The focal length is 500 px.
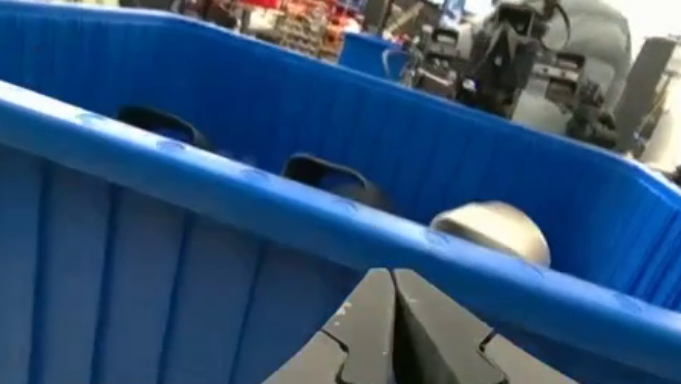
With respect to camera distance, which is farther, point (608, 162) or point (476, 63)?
point (476, 63)

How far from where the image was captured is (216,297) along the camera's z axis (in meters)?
0.179

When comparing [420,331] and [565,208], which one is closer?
[420,331]

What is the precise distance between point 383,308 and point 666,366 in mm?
112

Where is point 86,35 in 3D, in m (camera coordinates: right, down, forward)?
(-0.217, -0.133, 0.432)

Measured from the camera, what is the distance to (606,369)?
0.494 ft

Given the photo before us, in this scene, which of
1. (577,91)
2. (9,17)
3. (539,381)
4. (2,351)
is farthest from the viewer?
(577,91)

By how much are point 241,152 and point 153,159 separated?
0.460 metres

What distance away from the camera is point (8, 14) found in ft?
1.183

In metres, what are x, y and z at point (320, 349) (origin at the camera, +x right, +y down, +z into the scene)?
(-0.003, 0.022, 0.068)

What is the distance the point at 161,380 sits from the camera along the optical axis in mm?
197

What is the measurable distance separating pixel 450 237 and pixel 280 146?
0.457 meters

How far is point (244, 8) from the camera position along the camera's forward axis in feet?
18.453

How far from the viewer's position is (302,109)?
1.901 ft

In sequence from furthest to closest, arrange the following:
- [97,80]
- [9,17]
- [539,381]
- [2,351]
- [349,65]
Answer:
[349,65] → [97,80] → [9,17] → [2,351] → [539,381]

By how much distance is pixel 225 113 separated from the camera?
608 millimetres

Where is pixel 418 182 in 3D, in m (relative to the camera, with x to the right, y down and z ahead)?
(0.088, -0.010, 0.558)

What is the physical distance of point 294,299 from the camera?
0.171 metres

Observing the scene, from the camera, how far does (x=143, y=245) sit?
18.0 centimetres

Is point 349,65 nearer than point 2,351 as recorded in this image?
No

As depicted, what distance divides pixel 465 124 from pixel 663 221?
208 mm

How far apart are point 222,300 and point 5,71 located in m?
0.309
